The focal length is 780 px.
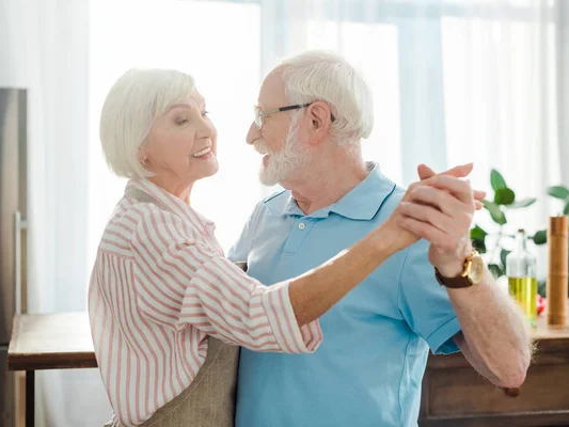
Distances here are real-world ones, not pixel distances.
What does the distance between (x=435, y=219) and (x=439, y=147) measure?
3458mm

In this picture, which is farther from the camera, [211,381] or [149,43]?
[149,43]

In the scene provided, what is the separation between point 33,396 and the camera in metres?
2.33

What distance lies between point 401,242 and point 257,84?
125 inches

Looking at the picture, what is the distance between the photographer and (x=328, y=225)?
1.63 metres

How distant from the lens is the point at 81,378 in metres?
3.94

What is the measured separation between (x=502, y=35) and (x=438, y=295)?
11.6ft

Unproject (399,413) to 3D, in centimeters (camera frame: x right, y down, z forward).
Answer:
(22, 39, 149)

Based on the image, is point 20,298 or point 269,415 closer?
point 269,415

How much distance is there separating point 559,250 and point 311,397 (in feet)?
4.40

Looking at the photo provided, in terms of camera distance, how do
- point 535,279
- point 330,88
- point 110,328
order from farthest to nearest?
point 535,279
point 330,88
point 110,328

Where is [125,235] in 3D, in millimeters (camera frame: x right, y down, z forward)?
(-268, 37, 1305)

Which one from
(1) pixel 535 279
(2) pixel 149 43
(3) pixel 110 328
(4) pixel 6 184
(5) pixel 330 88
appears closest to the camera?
(3) pixel 110 328

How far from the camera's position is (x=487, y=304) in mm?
1372

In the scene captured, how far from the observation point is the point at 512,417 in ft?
7.88

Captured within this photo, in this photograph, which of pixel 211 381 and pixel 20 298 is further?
pixel 20 298

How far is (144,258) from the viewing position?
4.18 ft

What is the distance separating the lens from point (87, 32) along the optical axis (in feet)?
13.0

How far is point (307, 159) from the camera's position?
5.67 ft

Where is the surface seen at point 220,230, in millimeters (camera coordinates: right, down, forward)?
(-347, 90, 4198)

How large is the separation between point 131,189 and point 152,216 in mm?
154

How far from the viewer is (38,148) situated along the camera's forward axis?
3914 millimetres

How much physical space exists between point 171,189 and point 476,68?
3.50m
